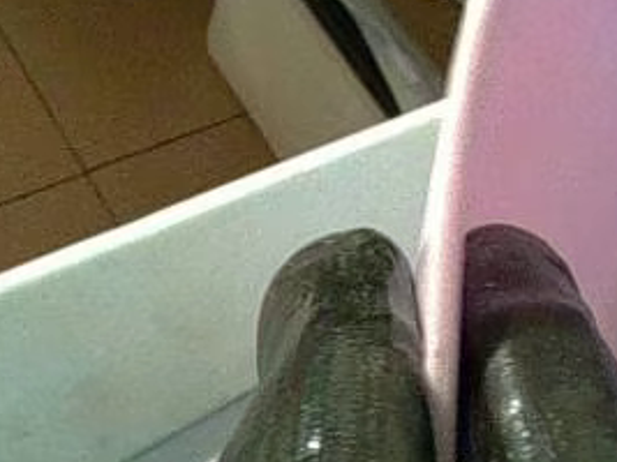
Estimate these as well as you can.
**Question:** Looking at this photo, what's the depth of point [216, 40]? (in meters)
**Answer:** The camera is 1.085 meters from point [216, 40].

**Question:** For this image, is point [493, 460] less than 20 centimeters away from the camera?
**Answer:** yes

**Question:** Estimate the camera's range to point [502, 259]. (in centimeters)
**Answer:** Maybe 7.7 centimeters.

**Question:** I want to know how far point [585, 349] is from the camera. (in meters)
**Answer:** Maybe 0.070 meters.

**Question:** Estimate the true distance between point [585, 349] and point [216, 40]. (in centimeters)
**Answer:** ~104.9 centimeters

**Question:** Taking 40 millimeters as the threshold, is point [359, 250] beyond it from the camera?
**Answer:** yes

